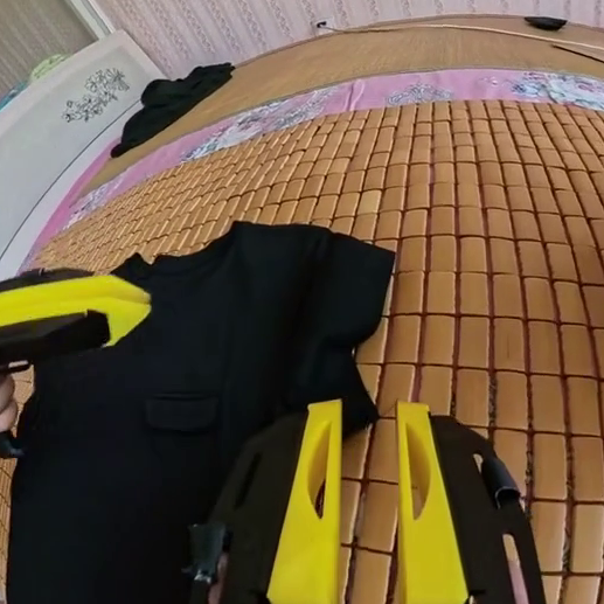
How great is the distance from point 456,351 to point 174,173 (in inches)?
24.12

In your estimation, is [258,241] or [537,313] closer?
[537,313]

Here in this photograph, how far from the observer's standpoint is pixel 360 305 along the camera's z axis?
22.7 centimetres

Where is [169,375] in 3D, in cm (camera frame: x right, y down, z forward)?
(-11.8, 5.8, 27.7)

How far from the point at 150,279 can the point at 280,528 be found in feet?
1.208

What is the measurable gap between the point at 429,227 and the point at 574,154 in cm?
19.9

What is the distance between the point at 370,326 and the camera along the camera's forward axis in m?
0.217

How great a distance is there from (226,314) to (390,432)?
7.06 inches

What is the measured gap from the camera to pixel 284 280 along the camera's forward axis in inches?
11.02

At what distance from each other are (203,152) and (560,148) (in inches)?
22.61

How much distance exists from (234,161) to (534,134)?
0.413 metres

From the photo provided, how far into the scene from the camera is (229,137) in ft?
2.001

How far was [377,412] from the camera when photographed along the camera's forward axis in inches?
7.10

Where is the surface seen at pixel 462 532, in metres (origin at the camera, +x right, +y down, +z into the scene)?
(0.034, 0.049, 0.053)

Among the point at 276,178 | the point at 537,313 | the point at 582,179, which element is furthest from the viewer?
the point at 276,178

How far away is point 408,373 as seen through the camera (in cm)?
18.9

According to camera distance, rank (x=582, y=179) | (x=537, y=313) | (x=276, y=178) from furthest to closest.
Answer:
(x=276, y=178) > (x=582, y=179) > (x=537, y=313)

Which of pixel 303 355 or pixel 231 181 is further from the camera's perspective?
pixel 231 181

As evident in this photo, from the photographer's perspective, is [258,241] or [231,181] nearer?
[258,241]

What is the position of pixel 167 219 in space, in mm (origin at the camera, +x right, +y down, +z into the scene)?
(-200, -130, 485)

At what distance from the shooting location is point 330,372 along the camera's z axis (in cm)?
21.1

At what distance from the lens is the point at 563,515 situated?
4.01 inches

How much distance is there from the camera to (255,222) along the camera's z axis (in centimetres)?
36.1
